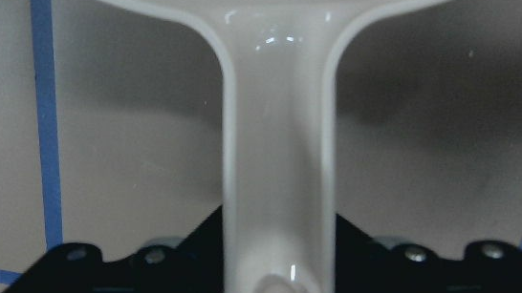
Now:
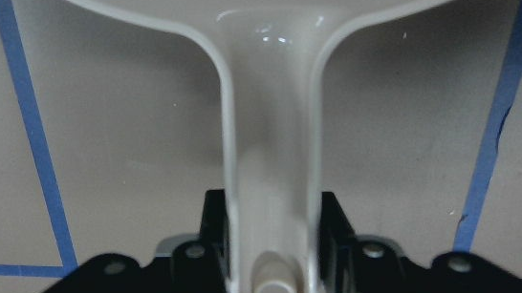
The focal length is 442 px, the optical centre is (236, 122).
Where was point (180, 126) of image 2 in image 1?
[206, 128]
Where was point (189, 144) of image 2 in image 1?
[213, 150]
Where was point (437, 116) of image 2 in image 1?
[494, 150]
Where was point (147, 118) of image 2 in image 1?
[171, 115]
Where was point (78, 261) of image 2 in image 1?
hidden
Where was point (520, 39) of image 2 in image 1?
out of view
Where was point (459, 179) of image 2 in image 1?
[512, 227]
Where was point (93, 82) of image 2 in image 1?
[119, 67]
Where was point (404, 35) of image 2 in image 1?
[467, 54]
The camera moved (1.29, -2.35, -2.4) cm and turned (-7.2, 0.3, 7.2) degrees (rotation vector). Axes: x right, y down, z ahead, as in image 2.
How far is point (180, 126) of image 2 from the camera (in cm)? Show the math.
In image 1: (206, 128)
Lens distortion: small
Corrected for the turn = (206, 128) rotated by (7.2, -0.3, -7.2) degrees = (201, 76)
Disparity in y = 76 − 126 = -50 px
Pixels from centre = 76 − 122 = -46 px
Depth = (focal length × move down − pixels from centre × move ahead) / disparity = (442 × (-2.35) − (-46) × (-2.4)) / (-50) = (-1038.7 − 110.4) / (-50) = -1149.1 / (-50) = 23.0 cm
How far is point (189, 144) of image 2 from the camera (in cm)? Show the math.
In image 1: (213, 150)
Lens distortion: small
Corrected for the turn = (213, 150) rotated by (7.2, -0.3, -7.2) degrees = (211, 97)
Disparity in y = 97 − 144 = -47 px
Pixels from centre = 97 − 122 = -25 px
Depth = (focal length × move down − pixels from centre × move ahead) / disparity = (442 × (-2.35) − (-25) × (-2.4)) / (-47) = (-1038.7 − 60) / (-47) = -1098.7 / (-47) = 23.4 cm
